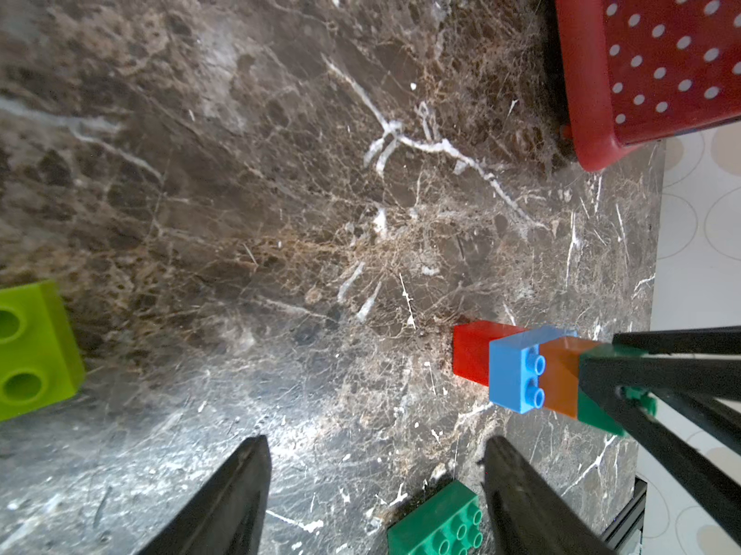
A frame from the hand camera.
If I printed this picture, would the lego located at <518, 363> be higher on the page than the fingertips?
yes

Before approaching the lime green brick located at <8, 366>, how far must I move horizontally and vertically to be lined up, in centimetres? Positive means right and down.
[-9.5, -3.2]

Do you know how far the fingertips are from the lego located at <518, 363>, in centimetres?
9.8

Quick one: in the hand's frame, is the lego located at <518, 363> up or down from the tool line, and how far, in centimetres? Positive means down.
2.0

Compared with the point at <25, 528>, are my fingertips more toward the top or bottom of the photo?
top

